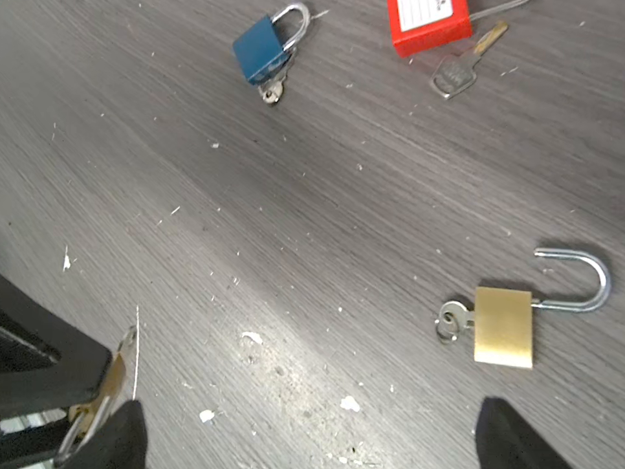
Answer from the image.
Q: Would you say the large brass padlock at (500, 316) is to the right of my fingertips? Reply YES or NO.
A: YES
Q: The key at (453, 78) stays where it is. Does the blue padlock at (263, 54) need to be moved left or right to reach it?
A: right
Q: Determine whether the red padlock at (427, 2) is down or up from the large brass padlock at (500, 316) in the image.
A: up
